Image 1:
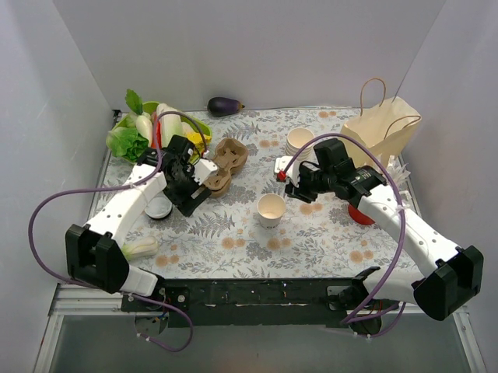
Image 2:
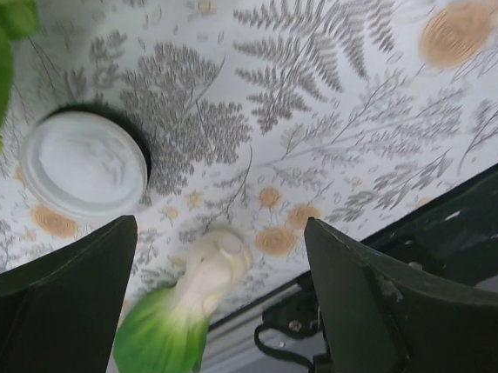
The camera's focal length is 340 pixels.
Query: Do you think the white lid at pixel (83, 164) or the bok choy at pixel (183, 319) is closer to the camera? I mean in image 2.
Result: the white lid
